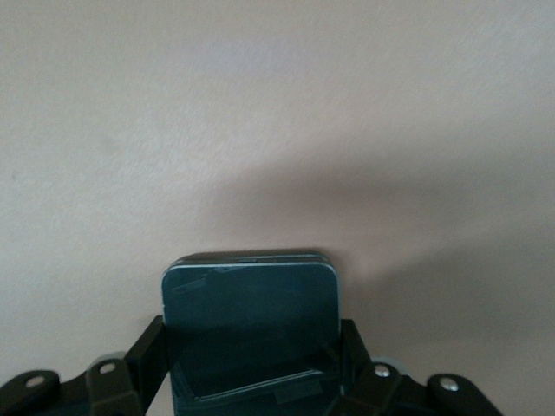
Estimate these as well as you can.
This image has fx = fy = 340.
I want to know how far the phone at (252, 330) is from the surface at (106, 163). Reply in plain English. A straight line from the phone at (252, 330) to the surface at (106, 163) would be 10.0 cm long.
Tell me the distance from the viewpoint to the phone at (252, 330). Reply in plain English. From where the picture was taken, the phone at (252, 330) is about 13.8 cm away.
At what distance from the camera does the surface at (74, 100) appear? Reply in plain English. The distance between the lens and the surface at (74, 100) is 15.2 cm.
